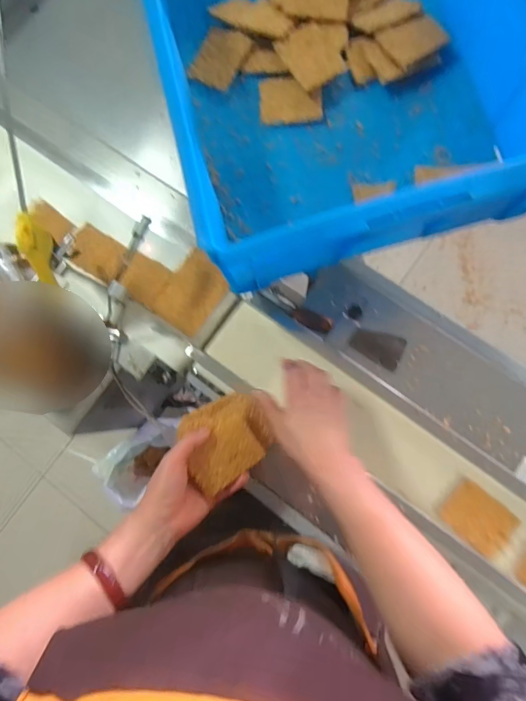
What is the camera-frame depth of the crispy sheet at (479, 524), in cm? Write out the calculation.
Edge pixels: (448, 495), (508, 543)
True span parallel to the image plane ≈ 10.7 cm
Span in pixels = √((508 - 448)² + (543 - 495)²) = 77 px
Focal length ≈ 400 px
Depth = focal length · true span / span in pixels = 400 · 10.7 / 77 = 55.6 cm
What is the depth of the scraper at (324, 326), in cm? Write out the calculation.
Edge pixels: (261, 290), (402, 356)
True span parallel to the image plane ≈ 23.9 cm
Span in pixels = √((402 - 261)² + (356 - 290)²) = 156 px
Depth = focal length · true span / span in pixels = 400 · 23.9 / 156 = 61.3 cm
